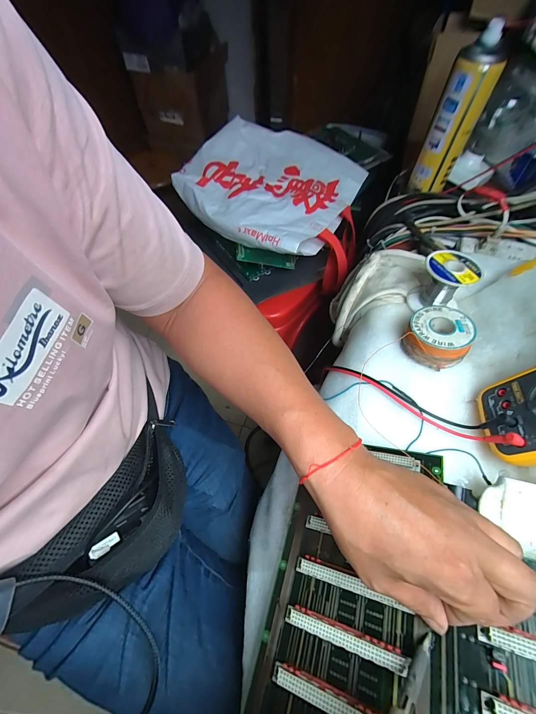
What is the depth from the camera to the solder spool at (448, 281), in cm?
38.7
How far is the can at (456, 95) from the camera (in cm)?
47.7
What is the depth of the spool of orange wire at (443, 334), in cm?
35.6
